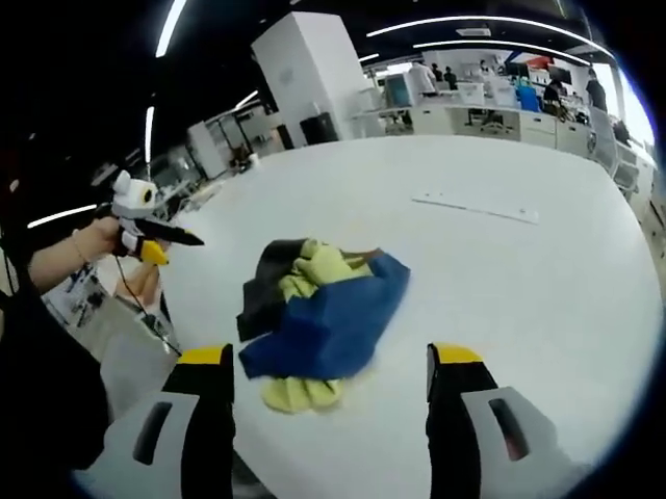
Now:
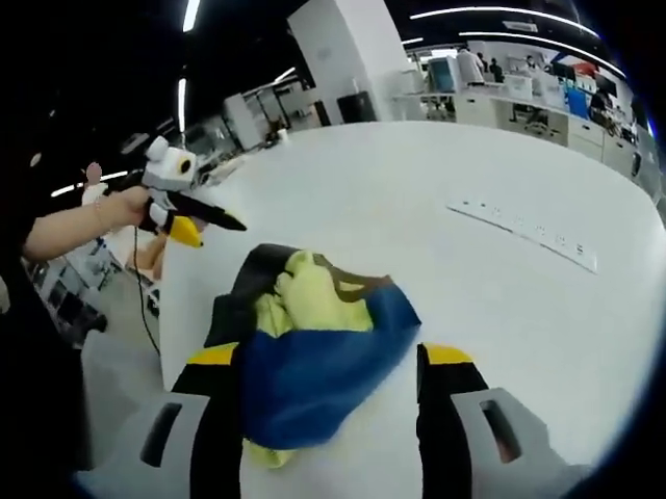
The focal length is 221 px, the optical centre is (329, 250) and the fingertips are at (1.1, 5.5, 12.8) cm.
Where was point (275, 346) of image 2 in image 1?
[309, 301]
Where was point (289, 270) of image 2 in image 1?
[304, 255]
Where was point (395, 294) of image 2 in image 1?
[388, 258]
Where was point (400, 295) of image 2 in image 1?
[391, 259]
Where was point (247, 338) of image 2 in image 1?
[280, 306]
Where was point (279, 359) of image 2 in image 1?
[315, 308]
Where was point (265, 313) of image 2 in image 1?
[290, 288]
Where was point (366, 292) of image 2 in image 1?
[366, 260]
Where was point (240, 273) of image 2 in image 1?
[260, 264]
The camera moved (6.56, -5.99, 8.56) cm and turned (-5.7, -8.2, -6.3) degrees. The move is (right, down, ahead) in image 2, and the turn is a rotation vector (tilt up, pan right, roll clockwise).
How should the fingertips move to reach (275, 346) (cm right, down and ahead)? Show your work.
In image 1: (309, 301)
Lens distortion: too large to triangulate
Depth ~ 20.6 cm
Right of the camera ~ -5.5 cm
Down from the camera ~ 9.9 cm
Offset = (right, down, depth) - fingertips = (-5.5, 9.9, 20.6) - (1.1, 5.5, 12.8) = (-6.6, 4.4, 7.8) cm
Between the fingers? no
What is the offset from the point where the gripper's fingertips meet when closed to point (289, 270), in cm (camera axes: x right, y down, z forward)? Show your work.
In image 1: (304, 255)
Lens distortion: small
With the camera's turn undone = (304, 255) rotated by (5.7, 8.2, 6.3) degrees = (336, 232)
Parallax in x = 336 - 289 = 47 px
Pixels from centre = 336 - 329 = 7 px
Depth = (focal length * move right - pixels from centre * move ahead) / parallax = (221 * 6.56 - 7 * 8.56) / 47 = (1449.76 - 59.92) / 47 = 1389.84 / 47 = 29.6 cm
Right of the camera = (x - centre x) * depth / focal length = (289 - 329) * 29.6 / 221 = -5.4 cm
Down from the camera = (y - centre y) * depth / focal length = (270 - 250) * 29.6 / 221 = 2.7 cm
Offset = (right, down, depth) - fingertips = (-5.4, 2.7, 29.6) - (1.1, 5.5, 12.8) = (-6.5, -2.8, 16.8) cm
Between the fingers? no
